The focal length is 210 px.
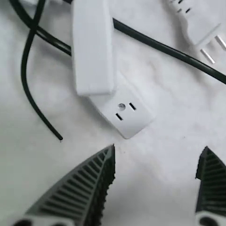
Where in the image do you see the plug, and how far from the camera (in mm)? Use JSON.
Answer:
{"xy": [194, 26], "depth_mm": 135}

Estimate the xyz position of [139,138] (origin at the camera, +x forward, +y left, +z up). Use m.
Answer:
(0.181, -0.023, -0.022)

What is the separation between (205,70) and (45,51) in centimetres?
11.3

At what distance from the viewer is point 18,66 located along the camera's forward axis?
0.155 meters

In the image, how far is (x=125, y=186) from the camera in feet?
0.665

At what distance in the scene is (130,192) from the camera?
206mm

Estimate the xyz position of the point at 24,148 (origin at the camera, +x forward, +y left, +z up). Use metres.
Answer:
(0.183, 0.073, -0.030)

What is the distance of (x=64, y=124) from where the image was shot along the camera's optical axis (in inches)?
6.86

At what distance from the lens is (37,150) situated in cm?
18.4

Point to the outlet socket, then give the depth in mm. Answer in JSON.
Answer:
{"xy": [125, 113], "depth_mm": 148}

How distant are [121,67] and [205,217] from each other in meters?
0.112

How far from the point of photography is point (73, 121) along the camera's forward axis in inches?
6.82

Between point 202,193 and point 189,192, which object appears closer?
point 202,193

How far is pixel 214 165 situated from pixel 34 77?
13.1cm

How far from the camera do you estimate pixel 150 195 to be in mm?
208

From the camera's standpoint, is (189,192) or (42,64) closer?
(42,64)

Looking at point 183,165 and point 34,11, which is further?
point 183,165

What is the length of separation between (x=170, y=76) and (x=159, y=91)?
14mm

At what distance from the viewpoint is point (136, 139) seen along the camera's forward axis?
0.594 ft
